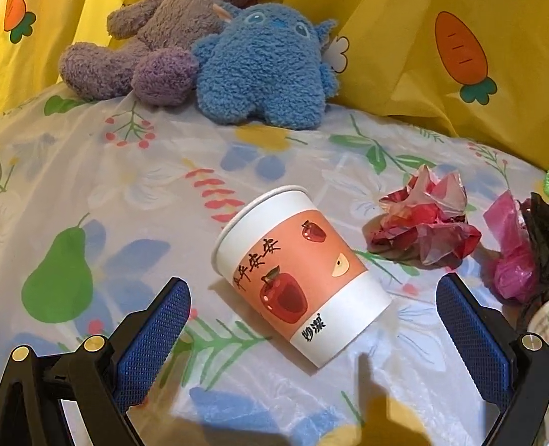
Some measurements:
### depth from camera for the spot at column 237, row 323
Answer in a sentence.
The camera depth at the spot at column 237, row 323 is 16.8cm.

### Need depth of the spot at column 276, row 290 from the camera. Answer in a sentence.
The spot at column 276, row 290 lies at roughly 13.9cm from the camera.

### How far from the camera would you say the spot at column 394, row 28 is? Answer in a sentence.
The spot at column 394, row 28 is at a depth of 30.6cm.

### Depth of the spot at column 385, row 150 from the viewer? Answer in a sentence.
The image puts the spot at column 385, row 150 at a depth of 35.4cm.

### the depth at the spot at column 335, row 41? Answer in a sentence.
In this image, the depth of the spot at column 335, row 41 is roughly 37.5cm.

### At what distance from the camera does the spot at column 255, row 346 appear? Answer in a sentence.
Measured from the camera, the spot at column 255, row 346 is 15.9cm away.

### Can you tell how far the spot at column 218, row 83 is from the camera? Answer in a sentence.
From the lens, the spot at column 218, row 83 is about 32.4cm away.

